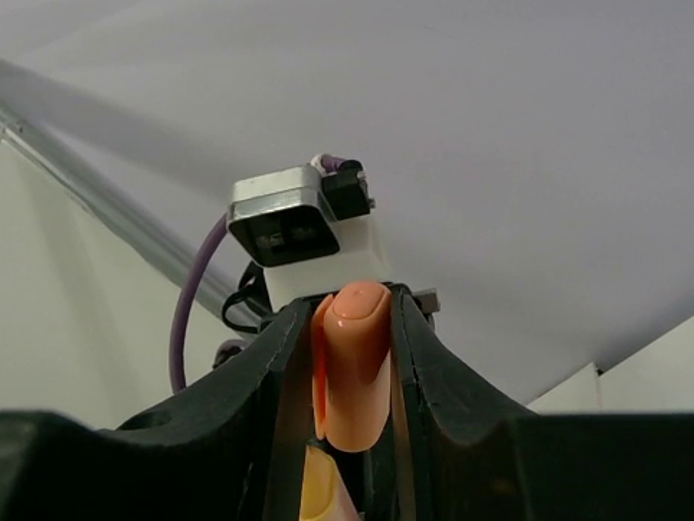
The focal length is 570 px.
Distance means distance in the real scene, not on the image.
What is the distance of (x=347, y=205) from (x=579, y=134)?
408 millimetres

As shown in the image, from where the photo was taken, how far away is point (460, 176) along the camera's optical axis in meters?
0.636

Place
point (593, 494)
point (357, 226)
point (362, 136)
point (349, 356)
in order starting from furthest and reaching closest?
1. point (362, 136)
2. point (357, 226)
3. point (349, 356)
4. point (593, 494)

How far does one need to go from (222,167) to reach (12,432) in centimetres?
72.1

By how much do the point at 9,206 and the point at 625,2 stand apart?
0.866 m

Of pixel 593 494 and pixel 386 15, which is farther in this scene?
pixel 386 15

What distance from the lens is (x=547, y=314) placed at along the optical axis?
692mm

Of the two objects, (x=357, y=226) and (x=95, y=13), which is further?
(x=95, y=13)

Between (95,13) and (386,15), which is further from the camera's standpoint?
(95,13)

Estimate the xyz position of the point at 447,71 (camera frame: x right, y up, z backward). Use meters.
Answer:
(0.104, 0.197, -0.580)

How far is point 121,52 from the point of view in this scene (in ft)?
2.268

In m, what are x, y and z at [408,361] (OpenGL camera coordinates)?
(0.011, -0.017, -0.099)

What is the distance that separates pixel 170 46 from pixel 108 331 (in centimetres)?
51.9

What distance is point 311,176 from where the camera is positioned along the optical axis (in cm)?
24.6

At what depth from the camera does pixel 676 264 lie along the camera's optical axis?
0.605m

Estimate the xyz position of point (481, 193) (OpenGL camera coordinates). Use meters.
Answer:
(0.153, 0.076, -0.638)

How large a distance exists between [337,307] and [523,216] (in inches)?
21.27

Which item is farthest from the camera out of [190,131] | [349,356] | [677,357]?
[190,131]

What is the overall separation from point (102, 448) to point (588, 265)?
0.667 m

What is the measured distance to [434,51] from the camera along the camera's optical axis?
57.3 cm

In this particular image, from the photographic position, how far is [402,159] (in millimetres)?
646

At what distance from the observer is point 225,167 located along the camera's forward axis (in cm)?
73.0

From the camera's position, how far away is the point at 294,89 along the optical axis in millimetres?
641
